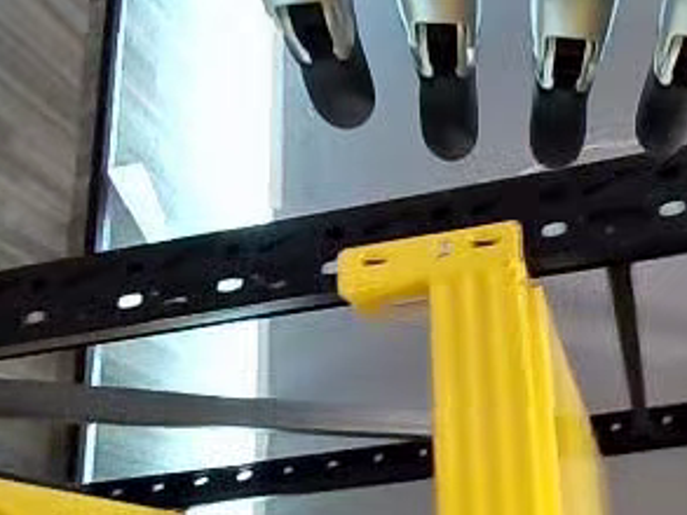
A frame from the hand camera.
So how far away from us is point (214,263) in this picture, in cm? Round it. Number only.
52
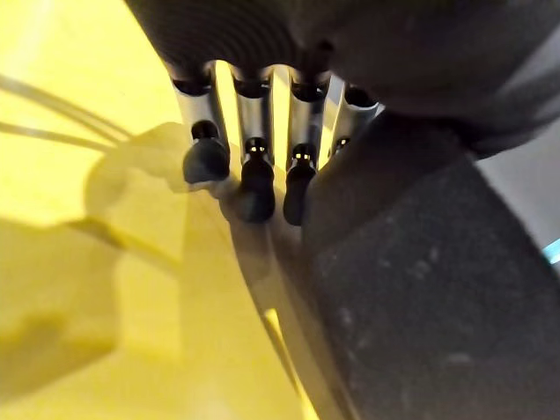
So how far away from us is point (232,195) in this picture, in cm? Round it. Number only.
12
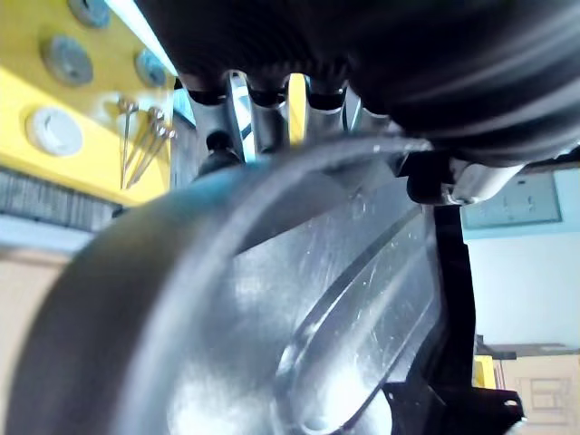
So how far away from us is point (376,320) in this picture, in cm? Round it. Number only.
14
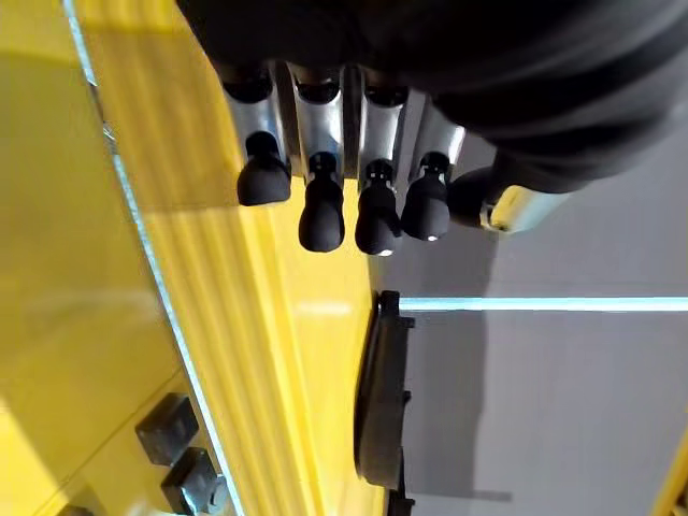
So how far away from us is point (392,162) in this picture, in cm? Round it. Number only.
10
